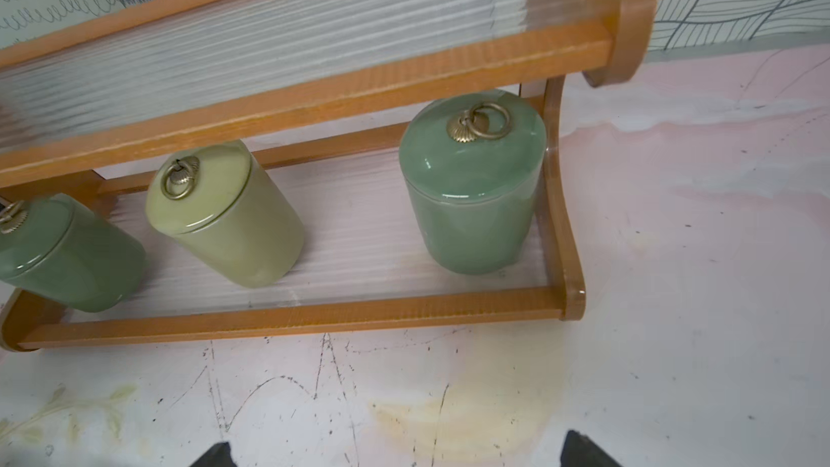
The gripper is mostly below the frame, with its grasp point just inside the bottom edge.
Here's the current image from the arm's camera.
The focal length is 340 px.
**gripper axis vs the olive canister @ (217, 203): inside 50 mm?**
No

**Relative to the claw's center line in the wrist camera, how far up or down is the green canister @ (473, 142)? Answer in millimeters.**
up 63

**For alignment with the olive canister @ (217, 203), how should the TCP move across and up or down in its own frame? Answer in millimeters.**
left 114; up 25

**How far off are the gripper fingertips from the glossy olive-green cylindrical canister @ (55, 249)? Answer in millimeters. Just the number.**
307

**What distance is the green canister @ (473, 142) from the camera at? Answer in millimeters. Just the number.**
175

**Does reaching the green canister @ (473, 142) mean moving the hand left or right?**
right

